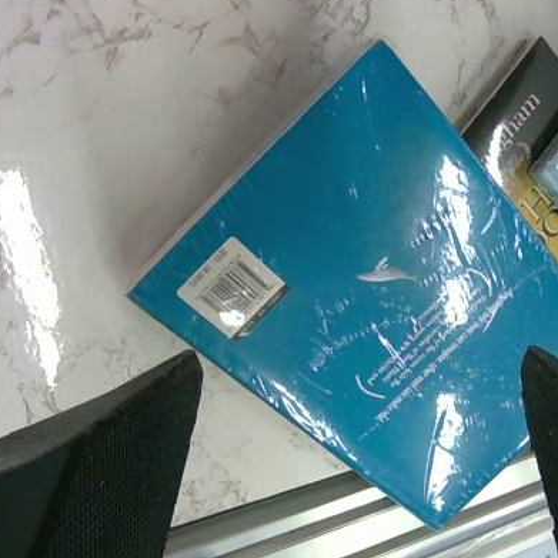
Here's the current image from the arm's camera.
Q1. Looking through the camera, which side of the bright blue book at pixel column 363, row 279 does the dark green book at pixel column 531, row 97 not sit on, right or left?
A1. left

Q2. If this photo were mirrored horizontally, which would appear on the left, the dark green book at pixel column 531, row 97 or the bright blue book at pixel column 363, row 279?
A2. the dark green book

